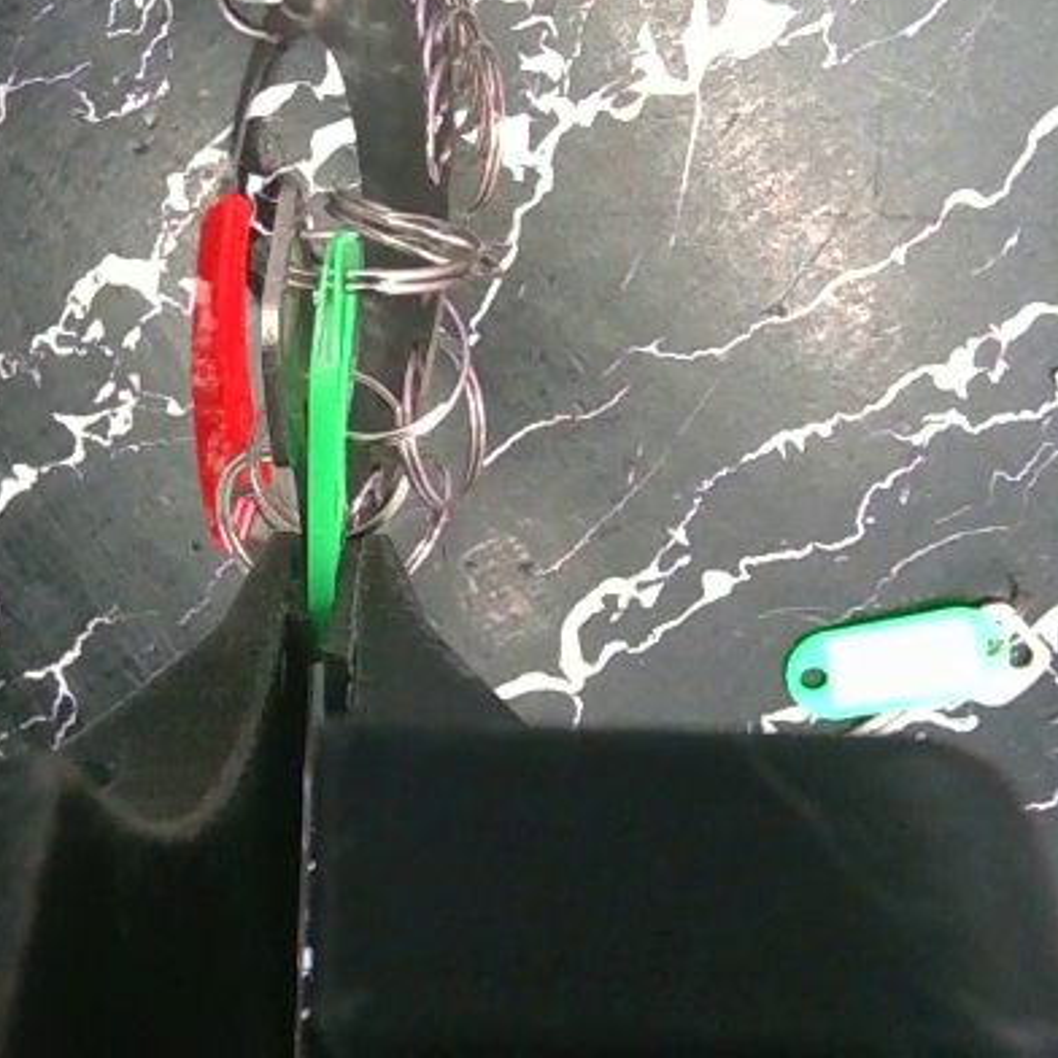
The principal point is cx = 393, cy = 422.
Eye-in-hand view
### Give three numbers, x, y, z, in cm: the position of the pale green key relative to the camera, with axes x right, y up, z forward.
11.6, -5.4, 26.4

